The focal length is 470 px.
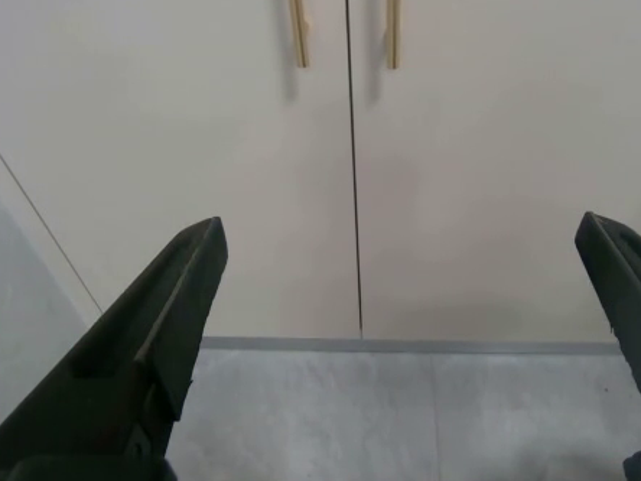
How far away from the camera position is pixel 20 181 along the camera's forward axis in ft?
1.831

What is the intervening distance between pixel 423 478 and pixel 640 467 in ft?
1.016

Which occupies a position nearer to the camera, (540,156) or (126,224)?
(540,156)

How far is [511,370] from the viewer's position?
29.61 inches

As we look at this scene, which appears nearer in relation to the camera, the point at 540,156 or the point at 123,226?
the point at 540,156

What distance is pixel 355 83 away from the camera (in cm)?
43.0

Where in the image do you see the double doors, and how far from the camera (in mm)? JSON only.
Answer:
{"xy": [517, 146], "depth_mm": 453}

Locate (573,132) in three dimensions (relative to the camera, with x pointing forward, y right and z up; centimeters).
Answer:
(43.6, 24.5, 10.5)

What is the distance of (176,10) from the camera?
41.0 centimetres

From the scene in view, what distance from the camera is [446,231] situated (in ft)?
1.759

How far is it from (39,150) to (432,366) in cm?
61.8

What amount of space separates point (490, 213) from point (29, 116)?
0.486 meters

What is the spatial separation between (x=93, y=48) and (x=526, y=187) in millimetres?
436

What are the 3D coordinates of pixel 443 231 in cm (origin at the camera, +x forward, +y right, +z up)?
(53.6, 14.3, 1.0)

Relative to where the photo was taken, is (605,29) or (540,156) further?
(540,156)

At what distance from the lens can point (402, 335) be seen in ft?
2.304

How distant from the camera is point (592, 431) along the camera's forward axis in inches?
26.50

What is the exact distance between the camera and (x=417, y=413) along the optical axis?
0.721m

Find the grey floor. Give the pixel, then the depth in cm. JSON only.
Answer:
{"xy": [387, 406], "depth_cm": 73.5}
